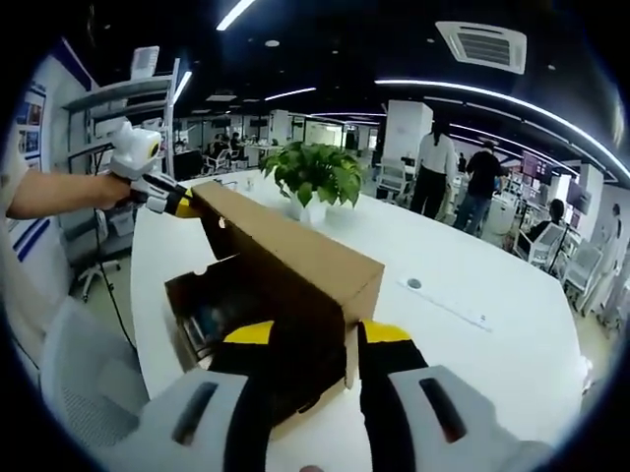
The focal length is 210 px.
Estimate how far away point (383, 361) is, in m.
0.069
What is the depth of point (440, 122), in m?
1.850
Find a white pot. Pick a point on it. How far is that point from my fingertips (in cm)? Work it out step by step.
Where the fingertips would meet: at (332, 317), depth ≈ 12.8 cm
White pot: at (311, 215), depth ≈ 76.2 cm
Ahead = object depth − fingertip depth = 76.2 − 12.8 = 63.4 cm
Right of the fingertips ≈ -2.6 cm
Down from the fingertips ≈ -11.8 cm
Total distance = √(ahead² + right² + down²) = √(63.4² + (-2.6)² + (-11.8)²) = 64.5 cm
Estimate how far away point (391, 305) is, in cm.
40.8
